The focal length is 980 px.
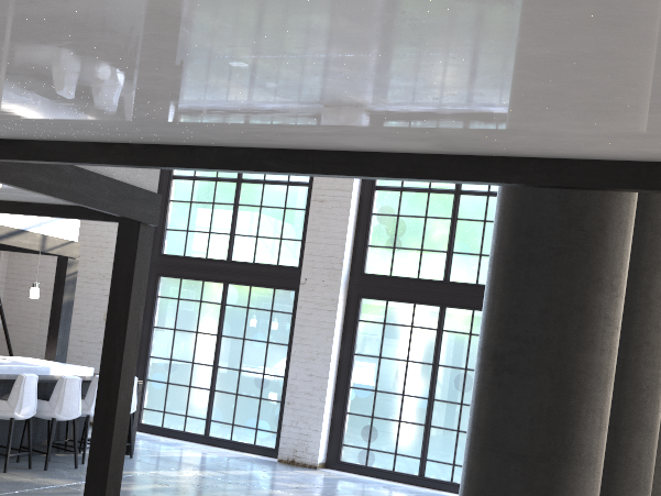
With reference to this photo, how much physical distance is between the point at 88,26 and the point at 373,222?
10373 mm

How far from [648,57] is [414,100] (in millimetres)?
668

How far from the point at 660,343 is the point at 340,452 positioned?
247 inches

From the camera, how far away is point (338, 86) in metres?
2.47

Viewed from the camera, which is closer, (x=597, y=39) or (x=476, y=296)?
(x=597, y=39)

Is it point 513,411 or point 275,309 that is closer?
point 513,411

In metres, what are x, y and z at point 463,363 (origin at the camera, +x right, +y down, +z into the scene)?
(1.59, 1.39, 11.84)

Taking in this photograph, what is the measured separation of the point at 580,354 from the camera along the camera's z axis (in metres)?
3.69

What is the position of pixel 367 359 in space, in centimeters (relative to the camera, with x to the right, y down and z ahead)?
(47, 140, 1229)

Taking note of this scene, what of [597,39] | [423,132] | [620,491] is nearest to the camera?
[597,39]

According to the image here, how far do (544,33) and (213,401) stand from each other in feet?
37.8

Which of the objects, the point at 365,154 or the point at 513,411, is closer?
the point at 365,154

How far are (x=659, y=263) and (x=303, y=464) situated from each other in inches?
258

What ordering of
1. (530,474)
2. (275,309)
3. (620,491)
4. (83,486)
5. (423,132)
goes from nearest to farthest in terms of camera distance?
(423,132) < (530,474) < (620,491) < (83,486) < (275,309)

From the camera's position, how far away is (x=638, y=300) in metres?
6.57

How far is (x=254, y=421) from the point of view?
12.7 metres

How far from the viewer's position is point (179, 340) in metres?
13.3

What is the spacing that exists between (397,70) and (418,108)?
339 mm

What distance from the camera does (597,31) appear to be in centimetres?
187

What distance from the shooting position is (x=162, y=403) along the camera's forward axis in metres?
13.3

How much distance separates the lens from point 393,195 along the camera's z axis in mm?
12451

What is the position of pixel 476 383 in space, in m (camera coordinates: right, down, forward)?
(0.58, 0.54, 3.89)

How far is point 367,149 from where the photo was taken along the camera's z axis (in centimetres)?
321
